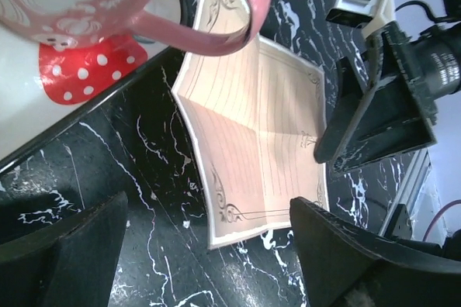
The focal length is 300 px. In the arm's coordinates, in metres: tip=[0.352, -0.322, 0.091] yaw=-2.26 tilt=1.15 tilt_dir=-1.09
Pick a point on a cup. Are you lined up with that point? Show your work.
Cup: at (81, 8)
Spot straight below the gripper: (136, 203)
Gap right in the picture ≈ -0.062 m
Gap up in the picture ≈ 0.083 m
Picture right, in the arm's axes = (cos(yaw), sin(yaw)) = (cos(-2.26), sin(-2.26)) = (-0.636, -0.772)
Picture up, in the arm's axes = (-sin(yaw), cos(yaw)) = (0.772, -0.636)
Move = gap right * picture right + gap up * picture up = -0.062 * (-0.636, -0.772) + 0.083 * (0.772, -0.636) = (0.104, -0.005) m
Target = tip + move = (0.352, -0.322) + (0.104, -0.005) = (0.456, -0.327) m
Length of the move = sqrt(0.104^2 + (-0.005)^2) = 0.104 m
Lined up (within 0.02 m)? 0.104 >= 0.02, so no
